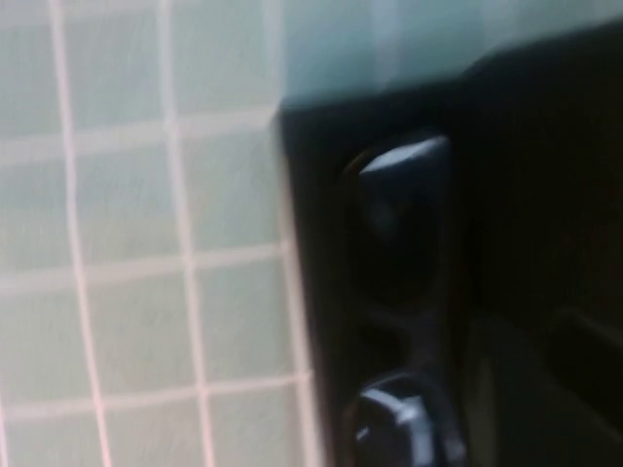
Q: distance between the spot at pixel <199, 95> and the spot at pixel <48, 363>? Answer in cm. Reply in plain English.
Roughly 12.3 cm in a straight line.

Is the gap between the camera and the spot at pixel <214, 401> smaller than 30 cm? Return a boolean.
true

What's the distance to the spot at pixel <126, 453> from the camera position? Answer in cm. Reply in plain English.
24.0 cm from the camera.

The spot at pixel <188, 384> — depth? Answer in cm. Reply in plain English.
Roughly 23.9 cm.

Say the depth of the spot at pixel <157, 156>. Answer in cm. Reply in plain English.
Approximately 23.7 cm.

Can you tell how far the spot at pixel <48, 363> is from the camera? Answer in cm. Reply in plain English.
It's about 23.8 cm away.

